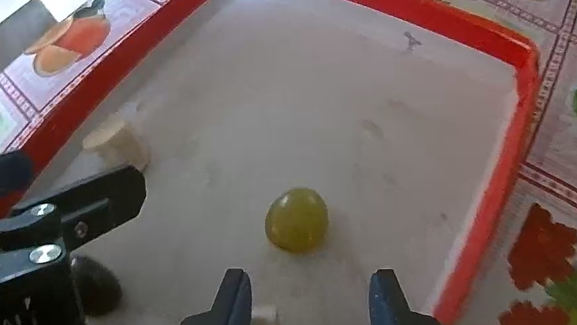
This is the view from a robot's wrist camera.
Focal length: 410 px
(1) If the pale banana chunk @ (117, 144) tows the green grape @ (296, 218) behind it, which way is the pair heading in the image, right or left?
Solution: left
(2) What sign is the dark fruit @ (96, 287)'s horizontal offset from centre if leftward counts as positive, positive or negative?
Solution: positive
(3) In a horizontally flipped copy of this photo, which side would the green grape @ (296, 218) be on compared with the pale banana chunk @ (117, 144), right or left?
Solution: left
(4) To slide the dark fruit @ (96, 287) toward the centre of the photo, which side of it should you push on, left or right?
Solution: left
(5) If a level laser beam moves upward across the image from its bottom, which of the green grape @ (296, 218) or the dark fruit @ (96, 287) does it cross first?
Solution: the dark fruit
